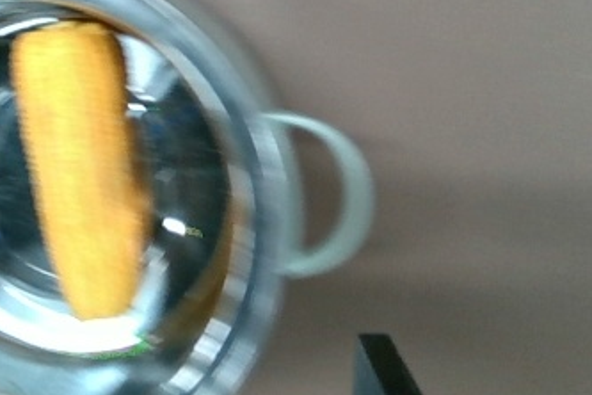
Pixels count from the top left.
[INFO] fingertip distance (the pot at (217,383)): 13.3 cm
